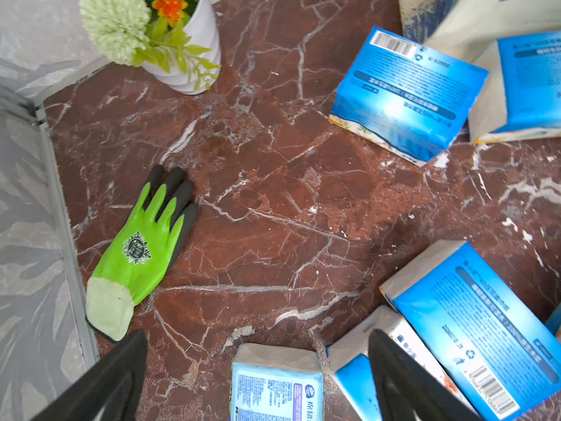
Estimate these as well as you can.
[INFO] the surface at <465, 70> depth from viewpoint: 0.264 metres.
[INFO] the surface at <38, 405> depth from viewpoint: 0.303 metres.
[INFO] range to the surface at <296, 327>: 0.315 metres.
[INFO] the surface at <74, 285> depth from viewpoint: 0.388 metres.
